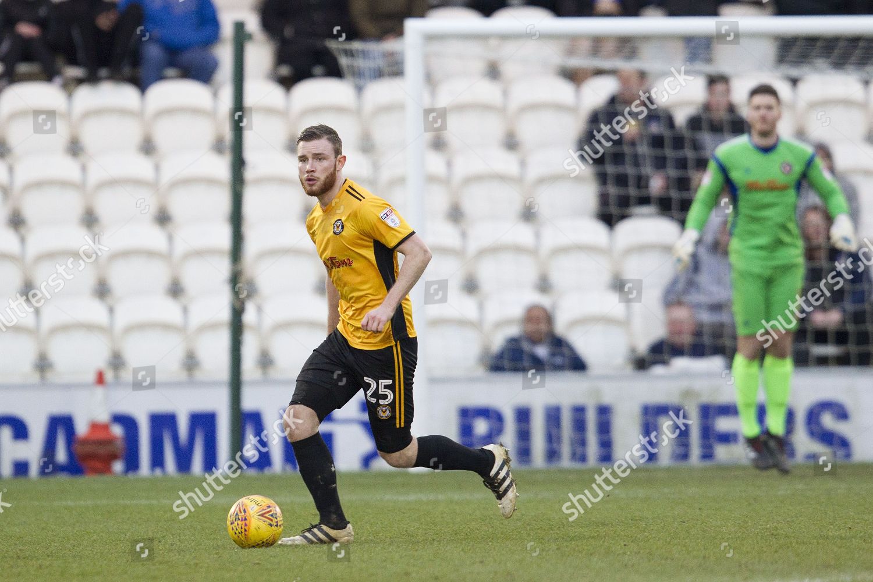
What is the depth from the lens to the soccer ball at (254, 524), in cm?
956.2
